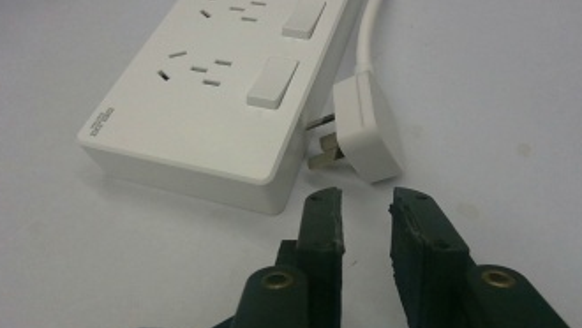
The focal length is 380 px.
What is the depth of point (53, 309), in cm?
14.4
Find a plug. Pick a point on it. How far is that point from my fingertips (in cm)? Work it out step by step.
Where the fingertips would meet: pixel (363, 219), depth ≈ 11.2 cm
Plug: pixel (362, 141), depth ≈ 13.9 cm
Forward = object depth - fingertip depth = 13.9 - 11.2 = 2.7 cm
Right of the fingertips ≈ 0.2 cm
Down from the fingertips ≈ -2.7 cm
Total distance = √(forward² + right² + down²) = √(2.7² + 0.2² + (-2.7)²) = 3.8 cm
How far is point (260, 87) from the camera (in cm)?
16.0
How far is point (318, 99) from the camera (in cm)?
17.7
